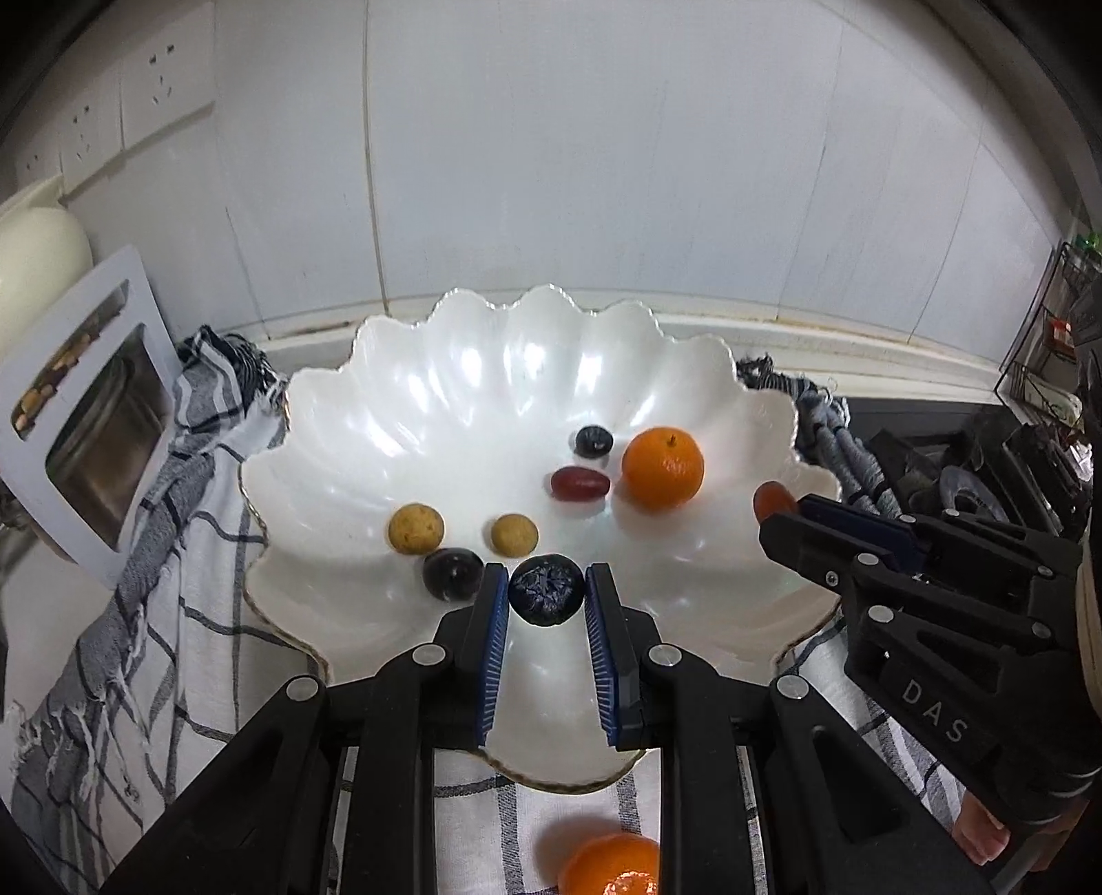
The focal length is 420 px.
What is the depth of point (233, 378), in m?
0.237
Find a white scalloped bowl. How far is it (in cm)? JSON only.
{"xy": [456, 412], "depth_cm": 26.1}
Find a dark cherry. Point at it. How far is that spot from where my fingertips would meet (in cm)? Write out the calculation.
Where the fingertips would meet: at (545, 577), depth ≈ 13.1 cm
Dark cherry: at (545, 585), depth ≈ 11.6 cm
Forward = object depth - fingertip depth = 11.6 - 13.1 = -1.5 cm
Right of the fingertips ≈ 0.0 cm
Down from the fingertips ≈ -0.2 cm
Distance = √(forward² + right² + down²) = √((-1.5)² + 0.0² + (-0.2)²) = 1.5 cm
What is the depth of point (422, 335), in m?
0.252
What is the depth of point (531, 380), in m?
0.282
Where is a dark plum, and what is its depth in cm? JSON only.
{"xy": [594, 439], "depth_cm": 25.2}
